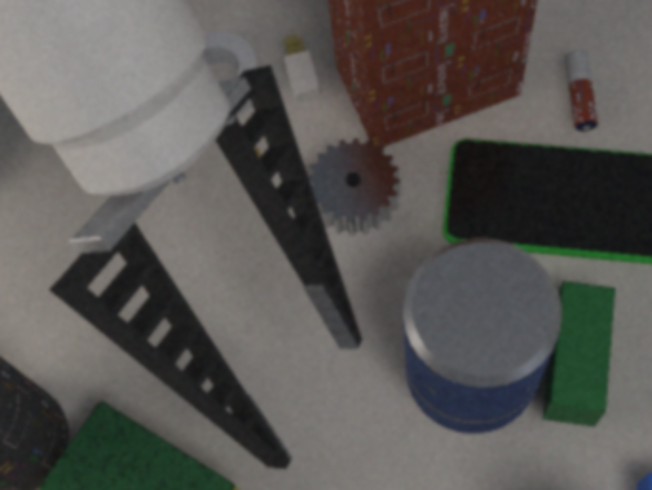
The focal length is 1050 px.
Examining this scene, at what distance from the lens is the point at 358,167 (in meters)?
0.624

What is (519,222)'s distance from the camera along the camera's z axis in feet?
2.021

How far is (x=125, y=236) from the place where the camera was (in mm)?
351

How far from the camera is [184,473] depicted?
543mm

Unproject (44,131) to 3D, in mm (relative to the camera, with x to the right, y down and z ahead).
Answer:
(-91, -37, 339)

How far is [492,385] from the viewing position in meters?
0.481

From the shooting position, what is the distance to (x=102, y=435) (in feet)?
1.818

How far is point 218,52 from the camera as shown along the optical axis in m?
0.673

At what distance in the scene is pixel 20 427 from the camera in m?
0.521

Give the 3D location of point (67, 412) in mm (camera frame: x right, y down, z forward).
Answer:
(-149, 97, 602)
